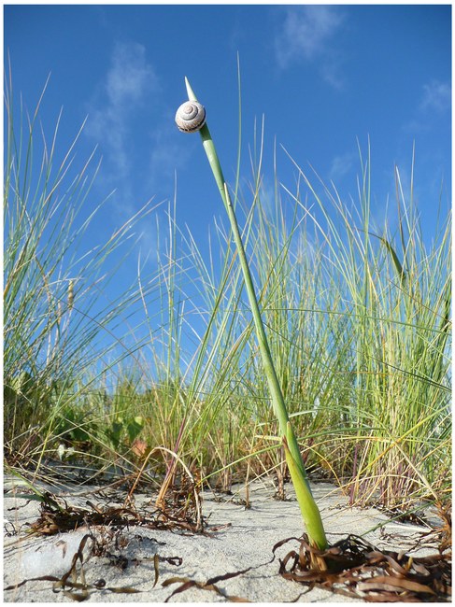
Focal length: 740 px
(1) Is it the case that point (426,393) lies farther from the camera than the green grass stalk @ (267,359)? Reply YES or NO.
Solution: YES
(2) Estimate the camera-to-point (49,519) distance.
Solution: About 53.6 cm from the camera.
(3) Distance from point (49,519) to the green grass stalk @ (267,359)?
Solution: It comes to 20.5 cm.
